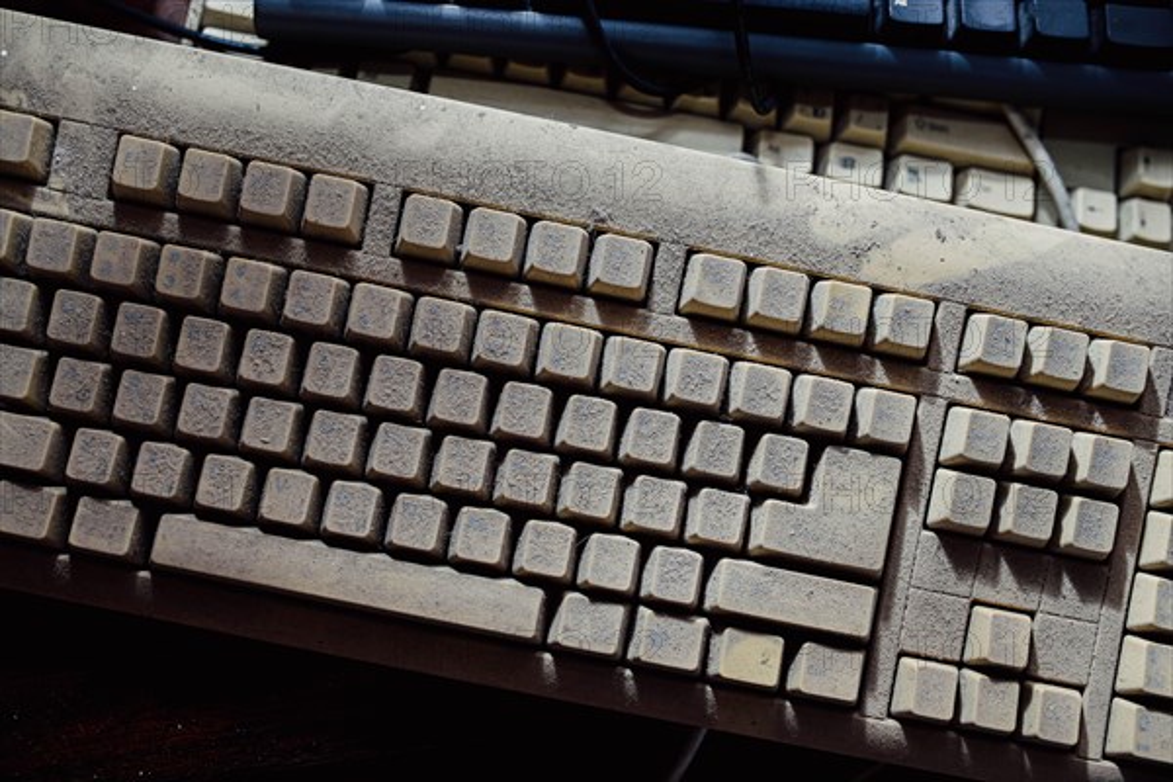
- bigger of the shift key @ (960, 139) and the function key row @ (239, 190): The function key row.
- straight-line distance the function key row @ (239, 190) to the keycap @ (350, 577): 0.122 metres.
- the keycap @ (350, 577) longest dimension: 0.119 metres.
